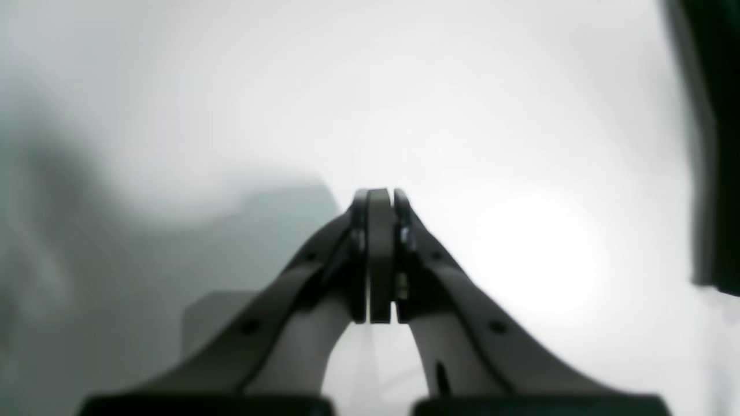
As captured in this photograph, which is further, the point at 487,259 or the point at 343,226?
the point at 487,259

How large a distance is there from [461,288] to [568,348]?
12.3 cm

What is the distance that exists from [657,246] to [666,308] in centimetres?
3.3

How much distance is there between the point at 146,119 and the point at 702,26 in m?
0.28

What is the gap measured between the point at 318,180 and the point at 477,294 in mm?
102

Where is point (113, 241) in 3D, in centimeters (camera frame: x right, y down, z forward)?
(-12.6, 1.4, 14.9)

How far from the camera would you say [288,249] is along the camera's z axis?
15.1 cm

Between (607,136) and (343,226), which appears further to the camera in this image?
(607,136)

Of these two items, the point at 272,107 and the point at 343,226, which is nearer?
the point at 343,226

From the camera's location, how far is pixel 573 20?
0.16 meters

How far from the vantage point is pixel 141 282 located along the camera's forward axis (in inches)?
5.86

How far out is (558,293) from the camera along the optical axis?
6.18 inches

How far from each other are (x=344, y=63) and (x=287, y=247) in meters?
0.09

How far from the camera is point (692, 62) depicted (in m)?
0.16

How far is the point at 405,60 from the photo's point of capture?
0.15 m

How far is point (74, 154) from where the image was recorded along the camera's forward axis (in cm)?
14.7

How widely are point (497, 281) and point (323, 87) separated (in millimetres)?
128

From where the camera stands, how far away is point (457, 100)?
15.5 cm

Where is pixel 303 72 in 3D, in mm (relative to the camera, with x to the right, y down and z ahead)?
(-35, -67, 152)

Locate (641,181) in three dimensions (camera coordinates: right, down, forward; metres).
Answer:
(0.135, -0.015, 0.158)

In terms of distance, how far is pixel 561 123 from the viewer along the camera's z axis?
157 mm
